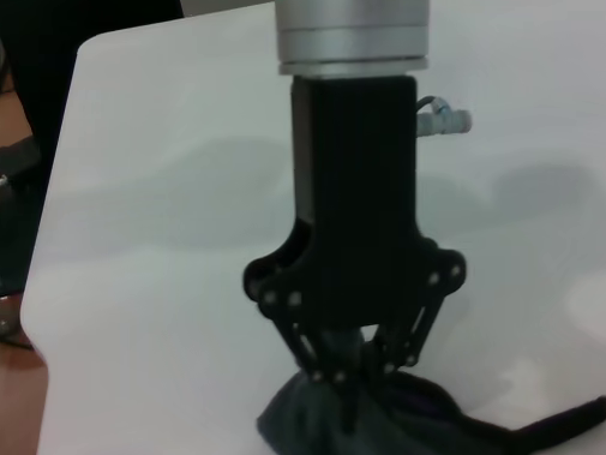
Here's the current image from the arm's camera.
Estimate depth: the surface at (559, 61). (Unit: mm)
559 mm or so.
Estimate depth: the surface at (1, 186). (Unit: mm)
1777 mm or so.
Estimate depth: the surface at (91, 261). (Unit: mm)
455 mm or so.
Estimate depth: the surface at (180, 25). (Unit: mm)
690 mm or so.
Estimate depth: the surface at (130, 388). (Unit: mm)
377 mm or so.
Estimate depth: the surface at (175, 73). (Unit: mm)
622 mm or so.
